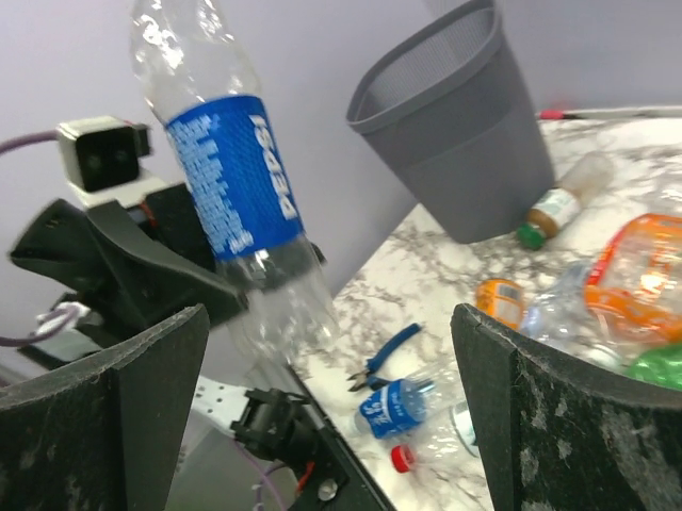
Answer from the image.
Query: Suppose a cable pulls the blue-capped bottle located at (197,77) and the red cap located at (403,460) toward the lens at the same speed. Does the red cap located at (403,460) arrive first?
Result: No.
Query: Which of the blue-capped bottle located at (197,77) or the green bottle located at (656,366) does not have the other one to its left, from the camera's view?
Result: The blue-capped bottle.
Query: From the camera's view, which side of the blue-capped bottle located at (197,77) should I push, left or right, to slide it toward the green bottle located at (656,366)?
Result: Left.
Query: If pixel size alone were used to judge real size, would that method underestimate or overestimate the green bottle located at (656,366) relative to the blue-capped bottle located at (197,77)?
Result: Underestimate.
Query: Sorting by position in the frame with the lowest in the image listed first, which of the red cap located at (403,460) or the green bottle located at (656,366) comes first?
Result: The red cap.
